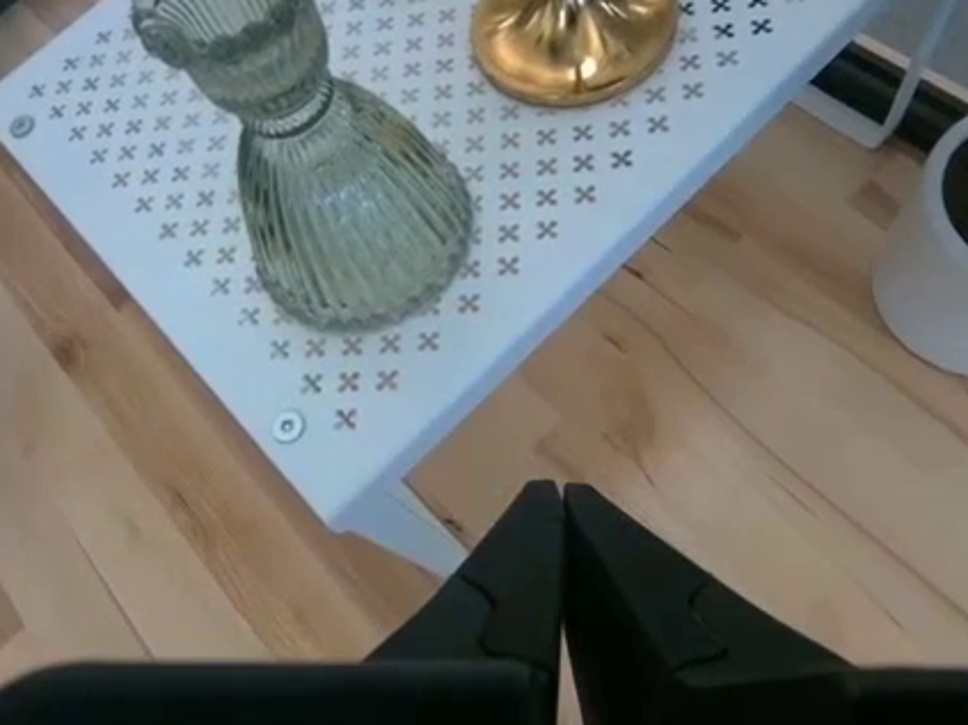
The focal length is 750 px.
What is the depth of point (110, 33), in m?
0.283
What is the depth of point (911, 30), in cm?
33.5
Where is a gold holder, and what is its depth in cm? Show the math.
Position in the image: (573, 30)
Edge pixels: (472, 38), (673, 38)
Apparent size = 673 - 472 = 201 px
Real size ≈ 6.4 cm
Depth = focal length * real size / apparent size = 750 * 6.4 / 201 = 23.9 cm
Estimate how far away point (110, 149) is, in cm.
26.2
